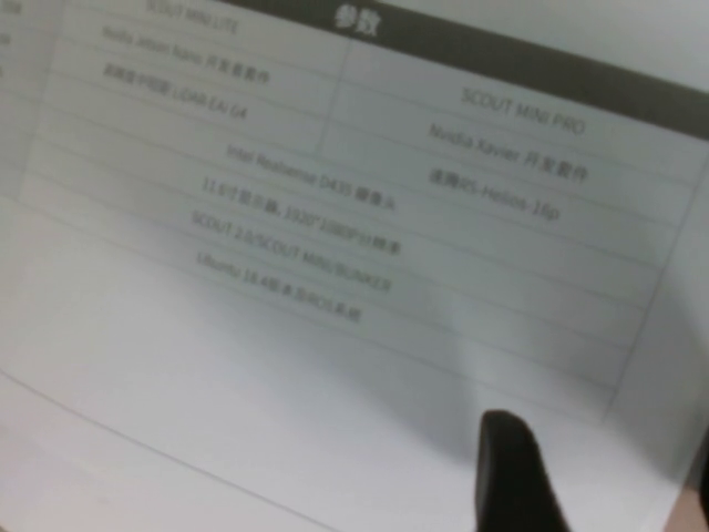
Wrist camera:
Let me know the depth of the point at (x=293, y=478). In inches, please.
5.5 in
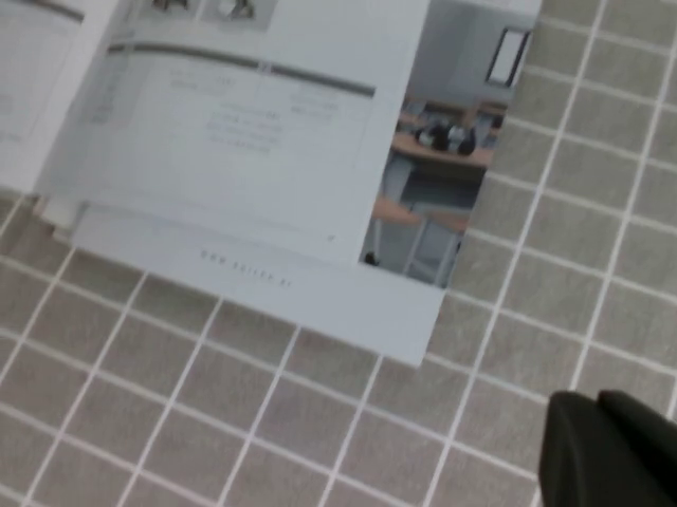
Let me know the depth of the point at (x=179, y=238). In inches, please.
14.4 in
